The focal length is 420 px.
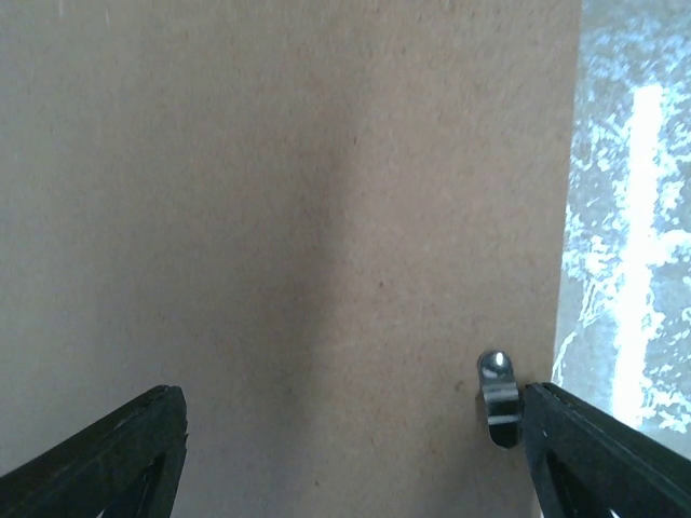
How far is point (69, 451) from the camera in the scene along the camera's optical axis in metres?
0.064

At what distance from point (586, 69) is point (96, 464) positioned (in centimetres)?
22.3

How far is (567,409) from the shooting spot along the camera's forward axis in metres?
0.076

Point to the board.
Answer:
(292, 216)

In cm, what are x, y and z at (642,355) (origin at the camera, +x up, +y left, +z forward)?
(-4.0, -12.3, 17.4)

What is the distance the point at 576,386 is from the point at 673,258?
0.219 ft

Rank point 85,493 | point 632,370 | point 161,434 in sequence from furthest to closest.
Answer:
point 632,370
point 161,434
point 85,493

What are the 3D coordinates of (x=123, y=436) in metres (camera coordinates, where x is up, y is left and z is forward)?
(-0.030, 0.038, 0.071)

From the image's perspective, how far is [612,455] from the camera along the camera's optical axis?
6.2cm

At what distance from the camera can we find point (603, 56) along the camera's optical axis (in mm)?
185

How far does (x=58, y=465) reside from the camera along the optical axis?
60 millimetres

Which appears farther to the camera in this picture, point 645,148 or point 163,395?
point 645,148

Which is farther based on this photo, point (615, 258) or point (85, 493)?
point (615, 258)

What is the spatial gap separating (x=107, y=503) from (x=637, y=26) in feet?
0.807

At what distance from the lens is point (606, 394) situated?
17.6cm

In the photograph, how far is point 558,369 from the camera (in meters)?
0.180

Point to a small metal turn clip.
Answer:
(497, 394)

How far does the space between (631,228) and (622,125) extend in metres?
0.045

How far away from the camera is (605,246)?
0.590 feet
